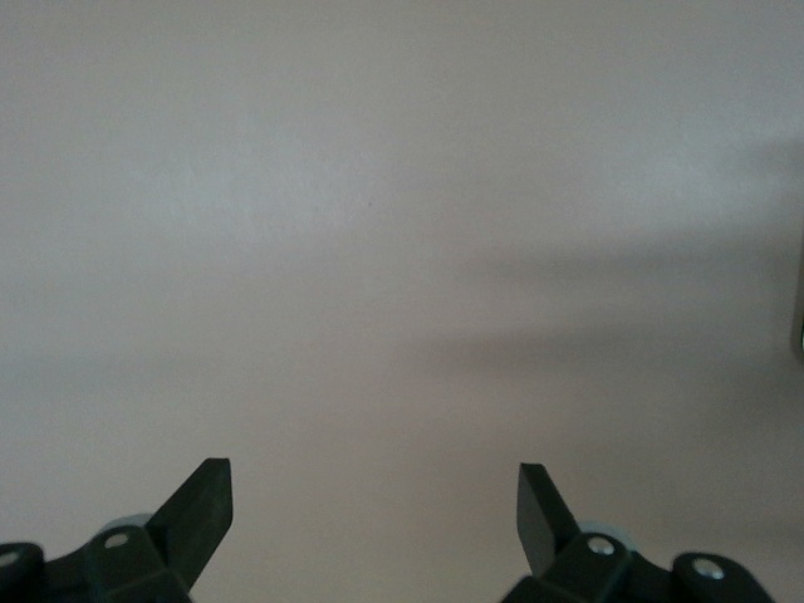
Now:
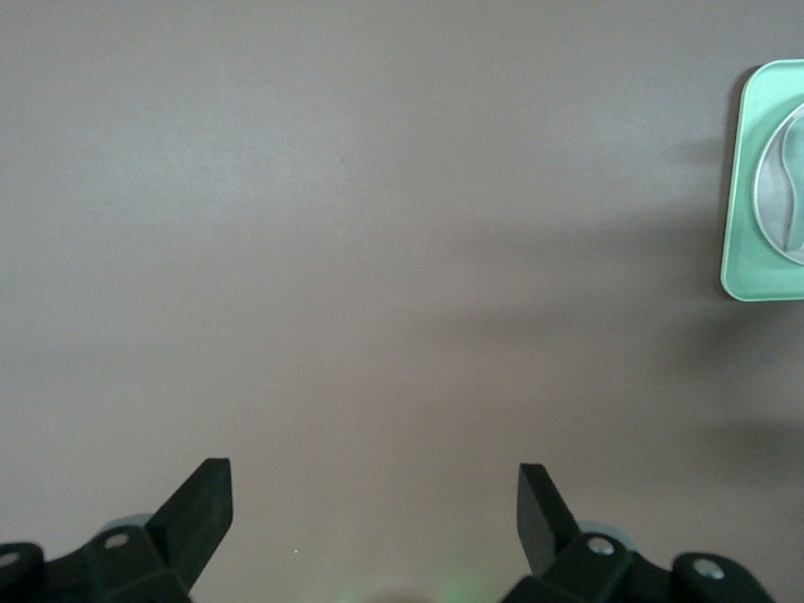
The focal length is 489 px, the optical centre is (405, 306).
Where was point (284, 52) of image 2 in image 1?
[309, 91]
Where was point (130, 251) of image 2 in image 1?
[138, 304]
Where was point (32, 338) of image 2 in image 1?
[31, 395]
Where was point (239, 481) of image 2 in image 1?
[248, 559]
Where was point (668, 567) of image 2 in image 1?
on the gripper
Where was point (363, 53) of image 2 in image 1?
[395, 91]
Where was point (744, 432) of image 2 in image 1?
out of view
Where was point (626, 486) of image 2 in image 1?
hidden
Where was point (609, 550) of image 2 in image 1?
on the gripper
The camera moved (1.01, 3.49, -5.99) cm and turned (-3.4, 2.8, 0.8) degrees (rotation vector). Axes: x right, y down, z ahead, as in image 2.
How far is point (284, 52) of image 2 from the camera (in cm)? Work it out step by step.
Match in image 1: (309, 91)
Lens distortion: small
Without the rotation = (309, 91) rotated by (3.4, -2.8, -0.8) degrees = (277, 54)
Parallax in x = 277 − 284 = -7 px, too small to triangulate
Depth ≈ 51.7 cm
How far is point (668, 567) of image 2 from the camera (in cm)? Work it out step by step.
Match in image 1: it moves with the camera, so can't triangulate
Depth ≈ 66.3 cm
